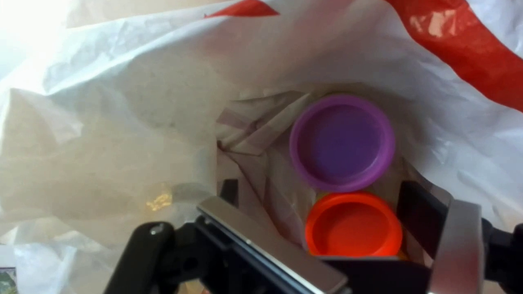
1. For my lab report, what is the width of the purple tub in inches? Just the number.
1.9
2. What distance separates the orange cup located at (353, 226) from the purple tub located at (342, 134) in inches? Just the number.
2.2
